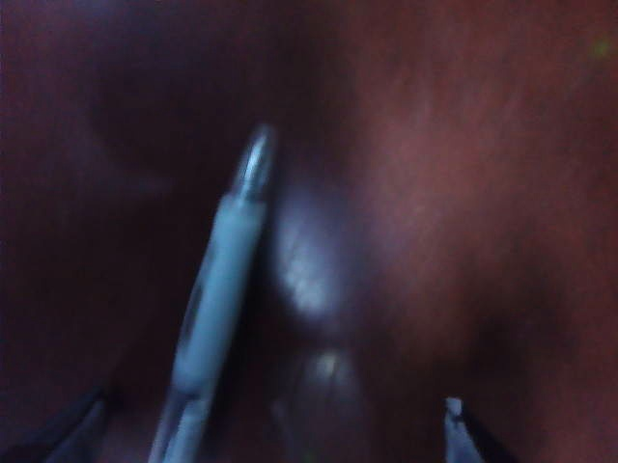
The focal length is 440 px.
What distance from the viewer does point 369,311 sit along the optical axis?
113 mm

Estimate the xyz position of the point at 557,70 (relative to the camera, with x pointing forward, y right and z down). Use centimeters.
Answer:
(11.3, 6.1, -4.1)

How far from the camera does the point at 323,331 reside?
0.369ft

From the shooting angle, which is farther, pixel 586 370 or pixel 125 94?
pixel 586 370

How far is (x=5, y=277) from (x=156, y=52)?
0.06 m

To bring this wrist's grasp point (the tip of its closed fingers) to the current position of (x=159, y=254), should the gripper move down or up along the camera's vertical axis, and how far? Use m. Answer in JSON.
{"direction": "up", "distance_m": 0.033}

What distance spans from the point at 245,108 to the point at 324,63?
0.02 metres

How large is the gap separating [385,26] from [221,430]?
0.356 feet

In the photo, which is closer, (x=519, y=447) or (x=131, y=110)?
(x=131, y=110)

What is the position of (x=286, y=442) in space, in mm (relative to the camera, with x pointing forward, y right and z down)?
(114, -8, 55)

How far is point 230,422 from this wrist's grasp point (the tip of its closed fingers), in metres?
0.02

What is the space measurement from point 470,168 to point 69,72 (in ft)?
0.32

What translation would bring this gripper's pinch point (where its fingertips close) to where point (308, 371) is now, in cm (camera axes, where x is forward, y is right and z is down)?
(1.8, 0.7, -0.2)

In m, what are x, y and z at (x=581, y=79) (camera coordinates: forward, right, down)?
(0.114, 0.068, -0.040)

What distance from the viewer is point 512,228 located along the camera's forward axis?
0.12 m

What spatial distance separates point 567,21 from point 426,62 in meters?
0.04

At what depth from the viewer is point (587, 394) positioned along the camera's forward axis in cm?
12.3

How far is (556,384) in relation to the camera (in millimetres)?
121

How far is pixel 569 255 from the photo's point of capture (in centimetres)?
11.8

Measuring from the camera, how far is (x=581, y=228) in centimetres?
11.8

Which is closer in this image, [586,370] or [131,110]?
[131,110]

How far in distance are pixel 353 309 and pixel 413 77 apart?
60 millimetres

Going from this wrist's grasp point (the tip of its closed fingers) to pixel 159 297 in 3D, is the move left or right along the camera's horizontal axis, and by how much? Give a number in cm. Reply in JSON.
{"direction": "left", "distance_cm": 2.9}

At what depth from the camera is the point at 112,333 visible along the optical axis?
107 mm

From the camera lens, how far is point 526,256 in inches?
4.59
